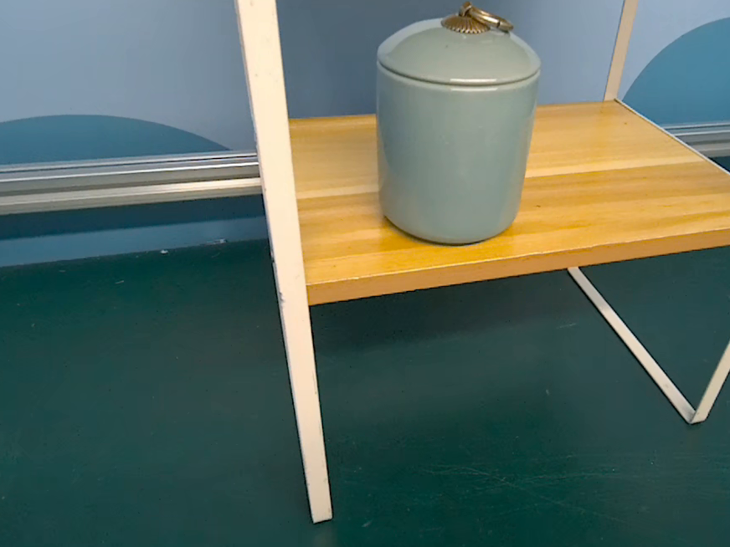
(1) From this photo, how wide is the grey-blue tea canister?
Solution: It measures about 0.068 m.
